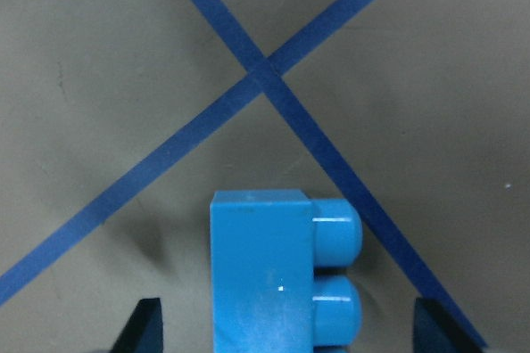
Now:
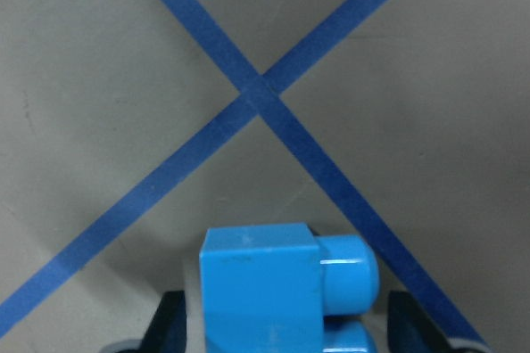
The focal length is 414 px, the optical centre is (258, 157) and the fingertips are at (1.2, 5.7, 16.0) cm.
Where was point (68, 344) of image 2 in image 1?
[87, 292]
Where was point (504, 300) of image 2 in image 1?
[472, 265]
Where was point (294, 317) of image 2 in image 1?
[288, 264]
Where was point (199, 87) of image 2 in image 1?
[212, 66]
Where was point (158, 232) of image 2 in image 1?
[171, 193]
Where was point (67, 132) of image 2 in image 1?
[95, 100]
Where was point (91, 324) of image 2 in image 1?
[109, 274]
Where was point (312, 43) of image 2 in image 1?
[311, 31]
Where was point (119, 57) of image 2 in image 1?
[143, 36]
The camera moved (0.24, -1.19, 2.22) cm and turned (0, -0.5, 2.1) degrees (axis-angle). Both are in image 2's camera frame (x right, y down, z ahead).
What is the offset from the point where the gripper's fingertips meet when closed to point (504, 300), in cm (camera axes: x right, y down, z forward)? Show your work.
Match in image 1: (472, 265)
Lens distortion: small
Corrected for the turn = (472, 265) rotated by (0, 0.5, -2.1) degrees = (480, 257)
Parallax in y = 257 - 300 = -43 px
Pixels from centre = 257 - 157 = 100 px
Depth = (focal length · move down - pixels from centre · move ahead) / parallax = (414 · (-1.19) - 100 · 2.22) / (-43) = (-492.66 - 222) / (-43) = -714.66 / (-43) = 16.6 cm
Right of the camera = (x - centre x) · depth / focal length = (504 - 258) · 16.6 / 414 = 9.9 cm
Down from the camera = (y - centre y) · depth / focal length = (300 - 157) · 16.6 / 414 = 5.7 cm
From the fingertips = (right, down, depth) - fingertips = (9.9, 5.7, 16.6) - (1.2, 5.7, 16.0) = (8.7, 0.0, 0.6) cm
Would the fingertips close on that exact spot? no
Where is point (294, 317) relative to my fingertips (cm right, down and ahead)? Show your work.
Match in image 1: (288, 264)
Lens distortion: small
Corrected for the turn = (288, 264) rotated by (0, 0.5, -2.1) degrees = (296, 263)
Parallax in y = 263 - 317 = -54 px
Pixels from centre = 263 - 157 = 106 px
Depth = (focal length · move down - pixels from centre · move ahead) / parallax = (414 · (-1.19) - 106 · 2.22) / (-54) = (-492.66 - 235.32) / (-54) = -727.98 / (-54) = 13.5 cm
Right of the camera = (x - centre x) · depth / focal length = (294 - 258) · 13.5 / 414 = 1.2 cm
Down from the camera = (y - centre y) · depth / focal length = (317 - 157) · 13.5 / 414 = 5.2 cm
From the fingertips = (right, down, depth) - fingertips = (1.2, 5.2, 13.5) - (1.2, 5.7, 16.0) = (0.0, -0.5, -2.5) cm
Would the fingertips close on that exact spot? yes
